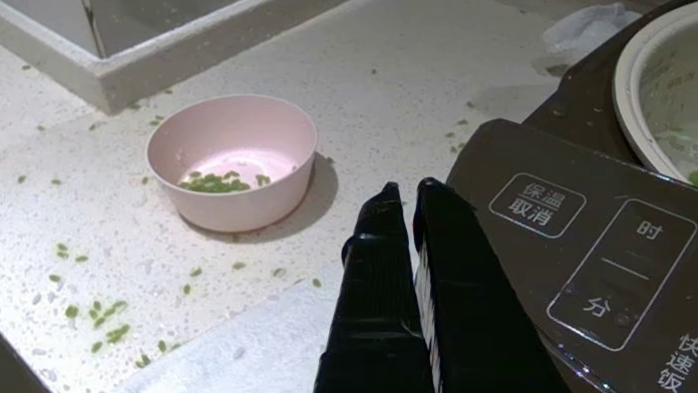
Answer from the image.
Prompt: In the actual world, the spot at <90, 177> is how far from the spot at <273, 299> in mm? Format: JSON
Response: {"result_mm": 199}

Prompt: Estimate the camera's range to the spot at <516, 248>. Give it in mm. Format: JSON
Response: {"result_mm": 171}

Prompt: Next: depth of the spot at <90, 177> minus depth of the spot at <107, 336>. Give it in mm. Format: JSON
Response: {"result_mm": 116}

